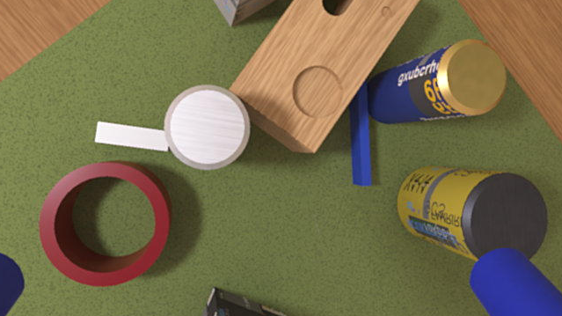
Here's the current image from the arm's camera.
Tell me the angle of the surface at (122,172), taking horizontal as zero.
Around 0 deg

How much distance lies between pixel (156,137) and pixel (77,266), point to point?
Around 122 mm

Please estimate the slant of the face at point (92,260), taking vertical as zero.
Around 0 deg

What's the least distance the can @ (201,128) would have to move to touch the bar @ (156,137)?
Around 3 mm

